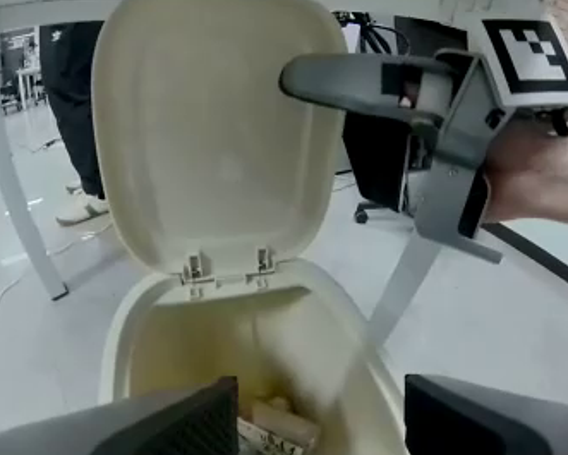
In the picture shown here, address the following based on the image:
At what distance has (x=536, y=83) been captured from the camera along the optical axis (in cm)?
8.8

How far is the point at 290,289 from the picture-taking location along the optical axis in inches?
10.19

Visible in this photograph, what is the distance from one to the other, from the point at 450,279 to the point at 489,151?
0.99 m

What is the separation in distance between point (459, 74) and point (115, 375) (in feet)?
0.97

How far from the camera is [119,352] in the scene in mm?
168

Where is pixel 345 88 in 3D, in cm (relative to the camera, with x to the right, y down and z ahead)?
(3.5, -8.4, 14.4)

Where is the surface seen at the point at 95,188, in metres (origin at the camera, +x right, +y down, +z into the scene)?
(-0.785, -0.175, 0.978)

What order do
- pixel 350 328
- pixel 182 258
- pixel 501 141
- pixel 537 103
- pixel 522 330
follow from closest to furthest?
pixel 537 103 < pixel 501 141 < pixel 350 328 < pixel 182 258 < pixel 522 330

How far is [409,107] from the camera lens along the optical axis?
138 millimetres

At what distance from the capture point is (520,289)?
893mm

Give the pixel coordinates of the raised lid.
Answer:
[210,127]

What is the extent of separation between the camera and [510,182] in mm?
125

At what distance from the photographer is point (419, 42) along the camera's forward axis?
952mm

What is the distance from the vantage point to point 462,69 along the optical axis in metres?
0.12

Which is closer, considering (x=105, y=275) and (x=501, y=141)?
(x=501, y=141)

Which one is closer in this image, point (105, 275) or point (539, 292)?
point (105, 275)

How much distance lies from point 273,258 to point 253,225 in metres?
0.04

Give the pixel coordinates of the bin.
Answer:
(143, 333)

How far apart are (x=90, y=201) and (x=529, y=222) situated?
2.25m
